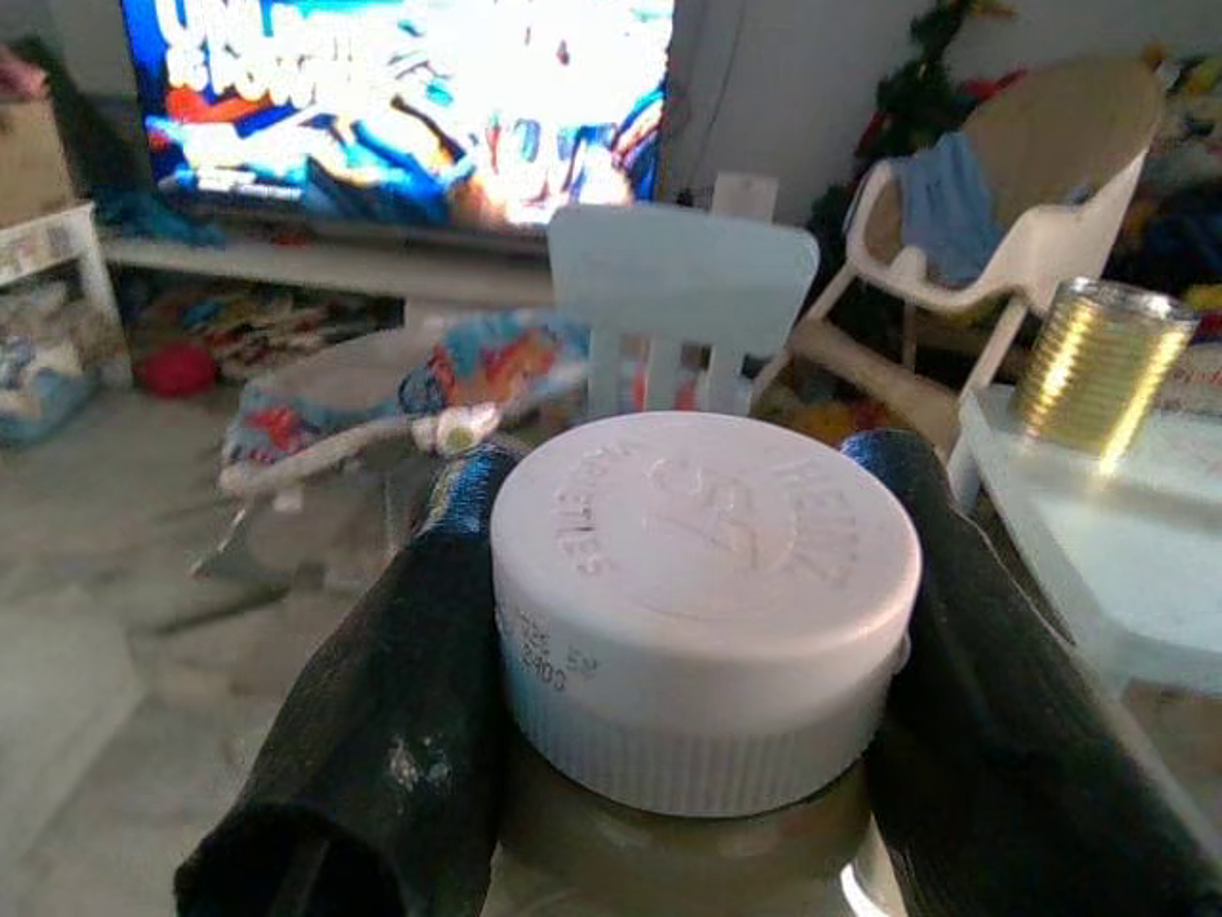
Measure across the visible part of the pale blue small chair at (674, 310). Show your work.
True size: about 31.0 cm
Opposite edges: (563, 313), (800, 307)
Apparent size = sqrt((800 - 563)^2 + (313 - 307)^2) = 237 px
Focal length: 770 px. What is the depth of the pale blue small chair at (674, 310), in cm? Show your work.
Depth = focal length * true size / apparent size = 770 * 31.0 / 237 = 100.7 cm
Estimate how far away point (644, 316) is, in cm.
102.0
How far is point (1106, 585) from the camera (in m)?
0.637
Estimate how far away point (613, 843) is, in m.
0.065
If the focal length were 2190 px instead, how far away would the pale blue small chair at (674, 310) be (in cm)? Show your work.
Depth = focal length * true size / apparent size = 2190 * 31.0 / 237 = 286.5 cm
